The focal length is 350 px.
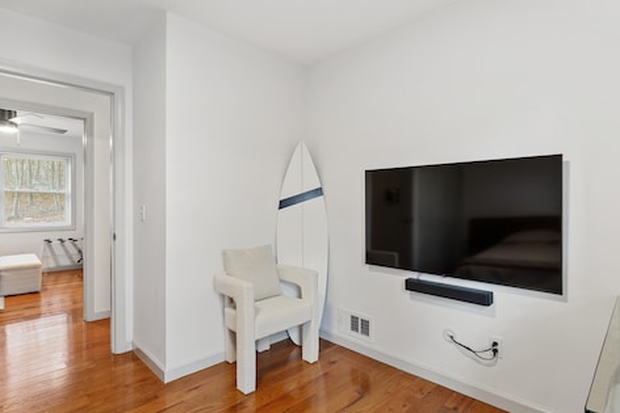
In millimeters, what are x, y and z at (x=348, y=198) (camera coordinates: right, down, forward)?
(328, -63, 2845)

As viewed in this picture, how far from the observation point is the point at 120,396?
226 centimetres

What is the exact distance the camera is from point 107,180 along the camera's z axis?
3948 mm

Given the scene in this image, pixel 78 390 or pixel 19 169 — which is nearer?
pixel 78 390

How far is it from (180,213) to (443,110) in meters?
1.90

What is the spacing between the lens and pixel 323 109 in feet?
10.1

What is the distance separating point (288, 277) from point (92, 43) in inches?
90.4

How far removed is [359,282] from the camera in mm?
2768

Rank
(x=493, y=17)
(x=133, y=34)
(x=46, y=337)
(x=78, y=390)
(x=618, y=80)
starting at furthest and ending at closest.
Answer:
(x=46, y=337)
(x=133, y=34)
(x=78, y=390)
(x=493, y=17)
(x=618, y=80)

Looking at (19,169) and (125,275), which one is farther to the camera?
(19,169)

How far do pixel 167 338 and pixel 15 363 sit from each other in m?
1.27

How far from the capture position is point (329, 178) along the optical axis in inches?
119

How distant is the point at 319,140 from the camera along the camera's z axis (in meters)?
3.11

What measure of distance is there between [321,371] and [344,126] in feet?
6.20

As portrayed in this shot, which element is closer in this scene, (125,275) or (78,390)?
(78,390)

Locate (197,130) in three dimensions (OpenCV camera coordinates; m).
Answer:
(-0.78, -0.54, 2.58)

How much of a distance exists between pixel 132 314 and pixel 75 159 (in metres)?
4.93

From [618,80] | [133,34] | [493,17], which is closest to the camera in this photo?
[618,80]

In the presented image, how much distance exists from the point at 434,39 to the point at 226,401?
2.64 meters

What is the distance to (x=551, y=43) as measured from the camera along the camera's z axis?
176 cm

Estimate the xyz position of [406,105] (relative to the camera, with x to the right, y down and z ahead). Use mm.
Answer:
(692, -714, 2448)

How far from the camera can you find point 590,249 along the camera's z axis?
163cm

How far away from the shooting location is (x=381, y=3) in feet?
7.32
